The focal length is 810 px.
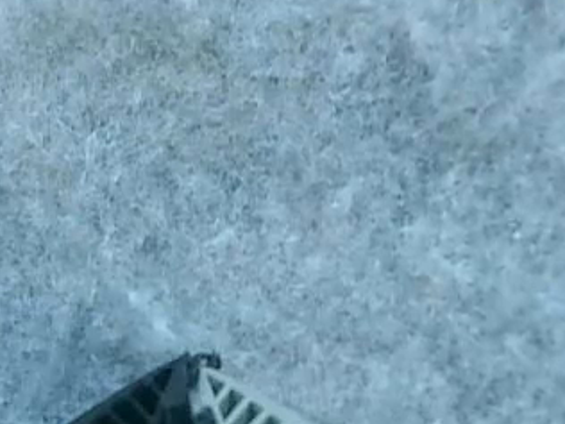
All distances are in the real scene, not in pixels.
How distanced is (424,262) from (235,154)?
36mm

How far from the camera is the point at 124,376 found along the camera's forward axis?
135 millimetres

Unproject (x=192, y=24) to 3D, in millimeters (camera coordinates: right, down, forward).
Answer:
(-16, -33, 143)

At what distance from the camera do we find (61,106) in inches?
5.64

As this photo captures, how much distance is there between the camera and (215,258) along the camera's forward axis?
137 mm

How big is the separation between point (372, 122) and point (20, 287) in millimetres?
67

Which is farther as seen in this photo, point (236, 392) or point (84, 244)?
point (84, 244)

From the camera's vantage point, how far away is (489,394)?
129 millimetres

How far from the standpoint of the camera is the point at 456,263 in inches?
5.22

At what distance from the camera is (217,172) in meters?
0.14

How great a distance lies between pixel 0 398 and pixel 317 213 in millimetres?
64

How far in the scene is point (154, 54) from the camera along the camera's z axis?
5.62 inches

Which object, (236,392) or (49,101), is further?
(49,101)

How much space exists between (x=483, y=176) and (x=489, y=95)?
0.043 feet

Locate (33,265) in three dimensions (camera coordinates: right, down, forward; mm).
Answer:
(-44, 9, 140)

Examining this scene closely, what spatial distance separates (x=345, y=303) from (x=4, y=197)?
0.208ft

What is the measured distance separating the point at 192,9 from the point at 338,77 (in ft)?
0.09

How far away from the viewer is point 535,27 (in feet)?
0.45

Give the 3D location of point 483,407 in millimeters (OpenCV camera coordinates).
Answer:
(32, 31, 129)

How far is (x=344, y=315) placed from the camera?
13.3cm
